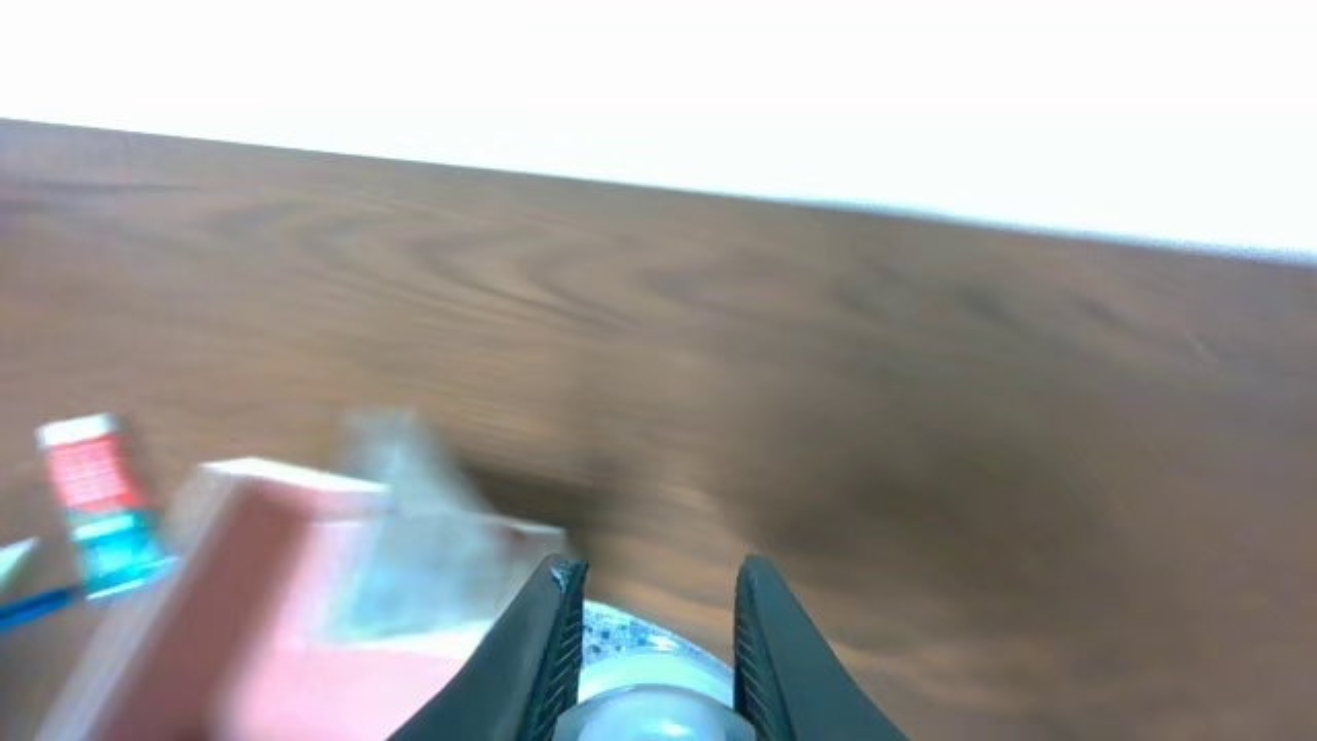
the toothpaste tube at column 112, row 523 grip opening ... 5 cm
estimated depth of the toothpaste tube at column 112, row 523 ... 44 cm
